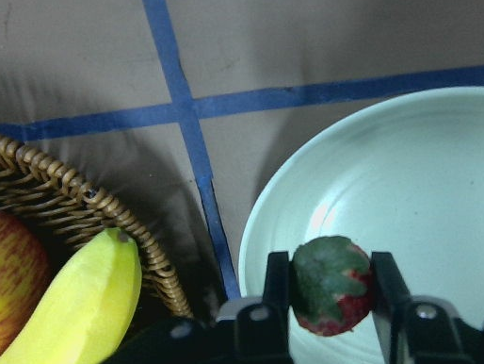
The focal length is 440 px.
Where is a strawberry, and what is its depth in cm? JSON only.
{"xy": [331, 295], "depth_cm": 14.0}
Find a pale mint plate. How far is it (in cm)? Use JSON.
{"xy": [467, 182], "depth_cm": 20.8}
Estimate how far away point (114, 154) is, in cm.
21.8
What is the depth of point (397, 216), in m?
0.218
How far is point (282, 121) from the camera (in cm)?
20.4
